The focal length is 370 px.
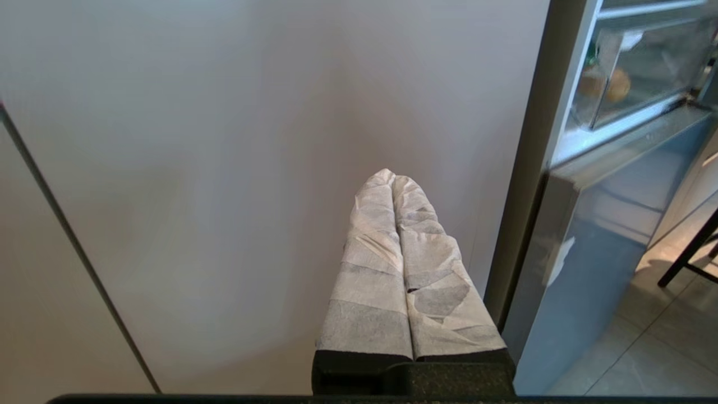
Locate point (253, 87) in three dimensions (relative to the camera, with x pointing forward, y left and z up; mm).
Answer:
(280, 79, 92)

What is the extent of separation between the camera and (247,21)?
0.26m

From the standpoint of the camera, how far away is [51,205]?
0.24 m

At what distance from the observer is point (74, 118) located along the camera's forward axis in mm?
227

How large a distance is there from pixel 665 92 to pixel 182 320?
3.145 ft

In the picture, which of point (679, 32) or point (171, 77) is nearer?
point (171, 77)

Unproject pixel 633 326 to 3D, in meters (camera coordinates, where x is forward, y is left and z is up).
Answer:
(1.288, -0.976, -0.415)

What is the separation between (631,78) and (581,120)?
169mm

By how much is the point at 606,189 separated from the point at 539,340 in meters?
0.35

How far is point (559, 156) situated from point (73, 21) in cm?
61.6

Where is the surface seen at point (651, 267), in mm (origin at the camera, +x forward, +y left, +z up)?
(1533, -1238, -249)

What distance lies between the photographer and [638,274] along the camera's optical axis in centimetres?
150.0

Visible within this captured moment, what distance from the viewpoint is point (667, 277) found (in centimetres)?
141.3

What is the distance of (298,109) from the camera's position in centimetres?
30.9

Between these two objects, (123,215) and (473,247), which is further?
(473,247)

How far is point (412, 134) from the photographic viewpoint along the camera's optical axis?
39.7 cm

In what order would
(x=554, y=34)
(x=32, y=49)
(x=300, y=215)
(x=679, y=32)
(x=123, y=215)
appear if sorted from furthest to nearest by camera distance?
(x=679, y=32)
(x=554, y=34)
(x=300, y=215)
(x=123, y=215)
(x=32, y=49)

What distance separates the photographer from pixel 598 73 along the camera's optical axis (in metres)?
0.53

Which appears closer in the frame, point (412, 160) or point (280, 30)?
point (280, 30)

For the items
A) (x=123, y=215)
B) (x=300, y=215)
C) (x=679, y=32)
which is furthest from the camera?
(x=679, y=32)

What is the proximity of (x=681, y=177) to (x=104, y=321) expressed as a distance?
1.17 metres

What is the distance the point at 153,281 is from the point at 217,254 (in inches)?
2.13

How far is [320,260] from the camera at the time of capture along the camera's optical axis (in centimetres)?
39.6
